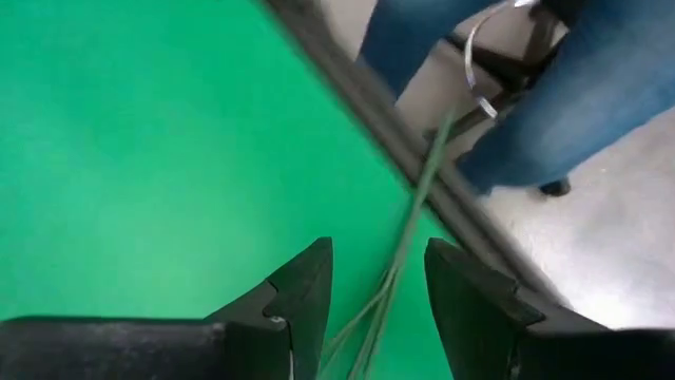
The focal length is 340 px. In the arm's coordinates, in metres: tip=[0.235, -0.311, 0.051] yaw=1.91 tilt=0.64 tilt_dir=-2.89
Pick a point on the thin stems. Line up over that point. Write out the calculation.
Thin stems: at (399, 259)
Where the gripper would land: (353, 268)
Error right in the picture ≈ 0.022 m
Error up in the picture ≈ 0.004 m
Picture right, in the arm's axes = (cos(yaw), sin(yaw)) = (cos(1.91), sin(1.91)) = (-0.333, 0.943)
Picture up, in the arm's axes = (-sin(yaw), cos(yaw)) = (-0.943, -0.333)
Move = error right · picture right + error up · picture up = 0.022 · (-0.333, 0.943) + 0.004 · (-0.943, -0.333) = (-0.011, 0.019) m
Goal = tip + move = (0.235, -0.311) + (-0.011, 0.019) = (0.224, -0.292) m
Distance to move = √((-0.011)² + 0.019²) = 0.022 m
Already lined up (within 0.02 m)? 0.022 ≥ 0.02, so no
